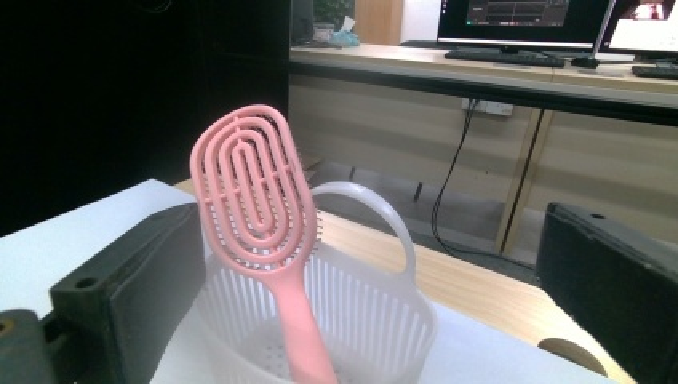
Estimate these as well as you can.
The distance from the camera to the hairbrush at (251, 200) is twenty-two centimetres.
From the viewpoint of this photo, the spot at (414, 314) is nineteen centimetres away.
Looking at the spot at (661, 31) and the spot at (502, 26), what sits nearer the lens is the spot at (661, 31).
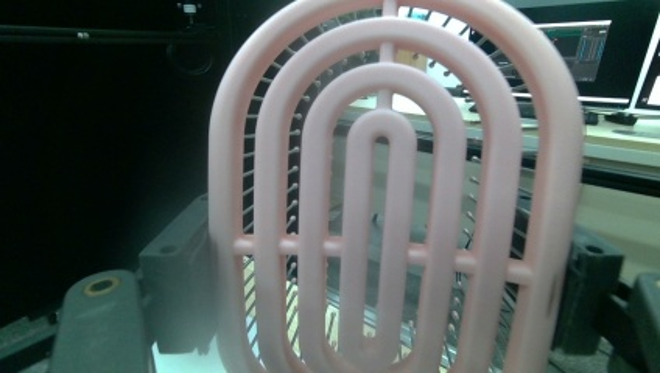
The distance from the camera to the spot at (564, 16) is one hundred twenty-four centimetres.
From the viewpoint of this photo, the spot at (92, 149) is one hundred twelve centimetres away.
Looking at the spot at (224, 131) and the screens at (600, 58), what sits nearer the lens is the spot at (224, 131).
